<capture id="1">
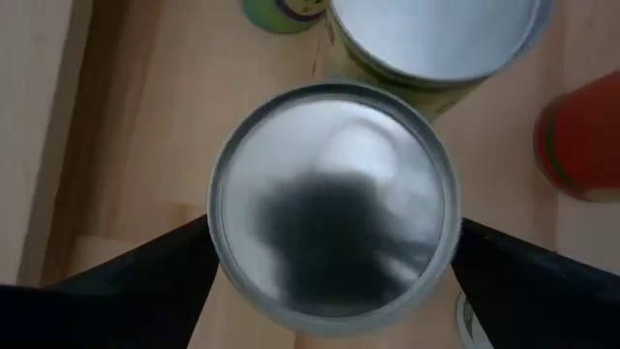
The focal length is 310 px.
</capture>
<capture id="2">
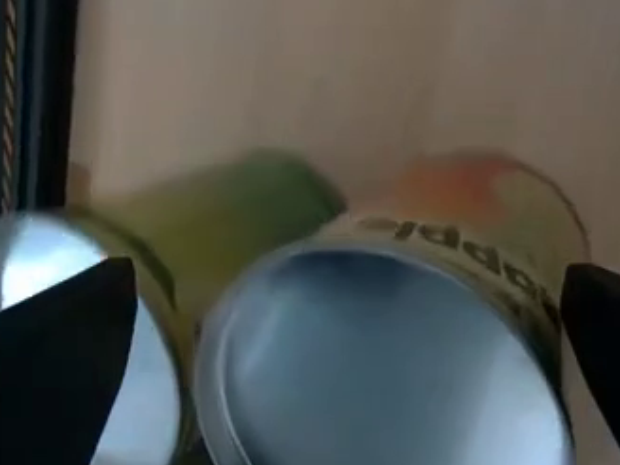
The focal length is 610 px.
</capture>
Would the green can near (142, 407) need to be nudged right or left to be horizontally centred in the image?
right

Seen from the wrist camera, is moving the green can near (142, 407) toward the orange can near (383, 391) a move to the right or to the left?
right

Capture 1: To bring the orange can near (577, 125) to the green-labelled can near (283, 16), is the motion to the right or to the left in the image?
left

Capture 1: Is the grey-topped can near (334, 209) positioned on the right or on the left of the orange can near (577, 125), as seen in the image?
left

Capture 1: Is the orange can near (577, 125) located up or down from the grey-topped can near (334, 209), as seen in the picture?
up

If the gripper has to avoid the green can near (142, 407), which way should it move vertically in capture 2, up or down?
up

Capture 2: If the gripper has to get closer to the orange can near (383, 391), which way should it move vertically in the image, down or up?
down

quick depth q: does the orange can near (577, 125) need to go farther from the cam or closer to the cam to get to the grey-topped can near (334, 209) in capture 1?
closer

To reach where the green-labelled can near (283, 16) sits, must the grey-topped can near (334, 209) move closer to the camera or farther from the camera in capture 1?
farther

